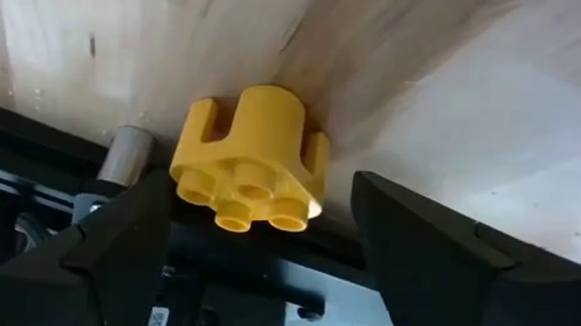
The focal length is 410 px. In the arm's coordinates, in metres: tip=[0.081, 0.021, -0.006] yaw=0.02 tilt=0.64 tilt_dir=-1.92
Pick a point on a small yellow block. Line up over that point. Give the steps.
Small yellow block: pixel (251, 173)
Going straight down, the gripper lands at: (268, 189)
Offset right in the image ≈ -0.004 m
Offset up in the image ≈ 0.023 m
Image right, in the arm's axes = (cos(yaw), sin(yaw)) = (cos(0.02), sin(0.02)) = (1.000, 0.020)
Image up, in the arm's axes = (-sin(yaw), cos(yaw)) = (-0.020, 1.000)
Move = offset right · image right + offset up · image up = -0.004 · (1.000, 0.020) + 0.023 · (-0.020, 1.000) = (-0.004, 0.023) m
Goal = tip + move = (0.081, 0.021) + (-0.004, 0.023) = (0.077, 0.044) m
Length of the move = √((-0.004)² + 0.023²) = 0.023 m
Lined up to begin with (within 0.02 m)? 0.023 ≥ 0.02, so no
